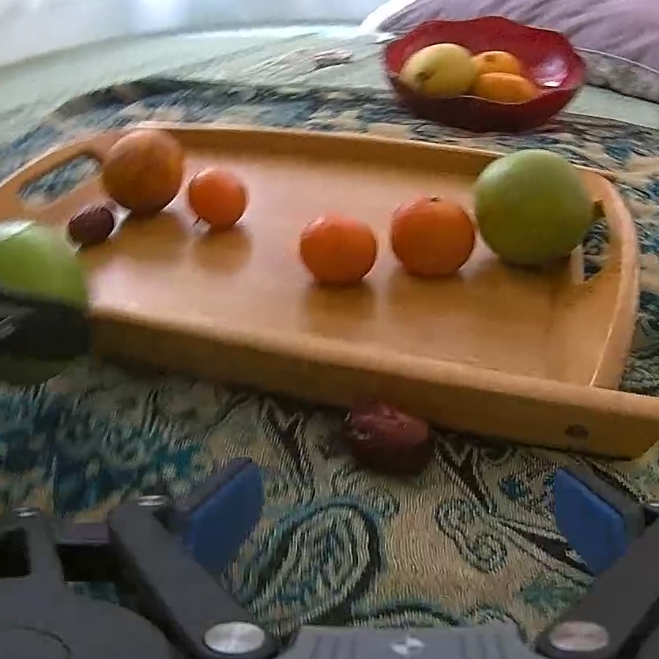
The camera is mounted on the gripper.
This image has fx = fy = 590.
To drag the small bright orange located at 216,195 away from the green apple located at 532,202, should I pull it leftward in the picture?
yes
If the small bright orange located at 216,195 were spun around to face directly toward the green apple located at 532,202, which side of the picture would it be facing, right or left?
right
